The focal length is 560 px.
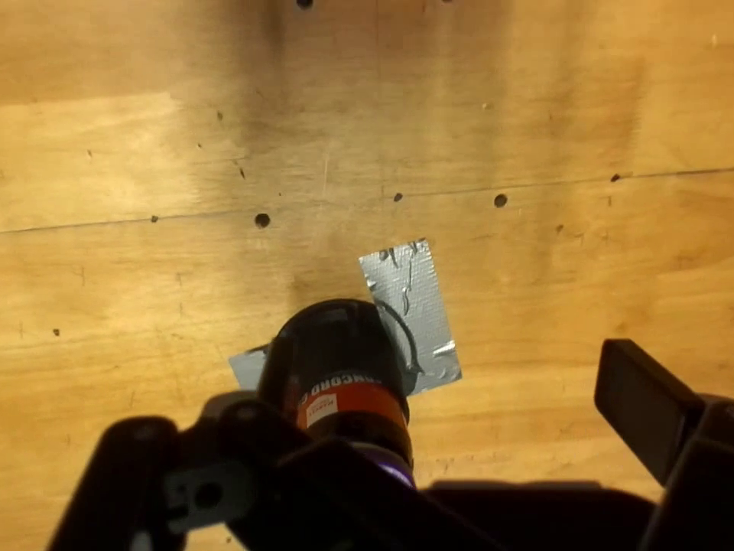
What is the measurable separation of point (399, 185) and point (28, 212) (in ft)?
0.780

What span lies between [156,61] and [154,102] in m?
0.023

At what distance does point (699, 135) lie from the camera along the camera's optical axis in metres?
0.377

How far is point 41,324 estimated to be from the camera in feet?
1.261

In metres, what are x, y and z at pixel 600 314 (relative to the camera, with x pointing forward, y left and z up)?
(0.435, -0.177, -0.030)

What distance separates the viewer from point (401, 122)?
13.79 inches

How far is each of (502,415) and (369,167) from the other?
24.3 cm

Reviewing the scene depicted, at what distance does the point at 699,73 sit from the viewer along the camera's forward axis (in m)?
0.358

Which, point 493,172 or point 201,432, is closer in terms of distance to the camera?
point 201,432

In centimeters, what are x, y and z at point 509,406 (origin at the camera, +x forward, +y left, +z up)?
(46.7, -11.7, -10.8)

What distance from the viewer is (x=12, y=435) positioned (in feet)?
1.387

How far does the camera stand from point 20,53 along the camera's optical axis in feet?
1.009

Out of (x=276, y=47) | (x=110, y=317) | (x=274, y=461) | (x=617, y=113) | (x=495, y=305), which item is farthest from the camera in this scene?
(x=495, y=305)

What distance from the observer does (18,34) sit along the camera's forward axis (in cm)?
30.3

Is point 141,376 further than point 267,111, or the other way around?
point 141,376

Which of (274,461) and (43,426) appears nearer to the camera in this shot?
(274,461)

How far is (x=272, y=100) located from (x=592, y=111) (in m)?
0.201

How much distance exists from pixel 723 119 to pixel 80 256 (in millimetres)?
430

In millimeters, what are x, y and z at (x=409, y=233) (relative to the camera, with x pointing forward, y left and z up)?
(386, -29, 29)

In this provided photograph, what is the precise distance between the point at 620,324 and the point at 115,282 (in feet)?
1.225

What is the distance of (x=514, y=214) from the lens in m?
0.388

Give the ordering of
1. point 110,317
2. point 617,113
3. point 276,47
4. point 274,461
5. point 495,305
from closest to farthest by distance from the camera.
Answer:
point 274,461 < point 276,47 < point 617,113 < point 110,317 < point 495,305

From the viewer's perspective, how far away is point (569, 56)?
1.129ft
